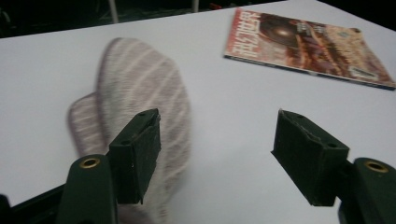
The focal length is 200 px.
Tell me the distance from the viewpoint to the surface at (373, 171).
About 6.2 cm
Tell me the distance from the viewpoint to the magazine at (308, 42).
About 37.5 cm
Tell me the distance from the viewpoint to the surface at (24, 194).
About 16.0 cm
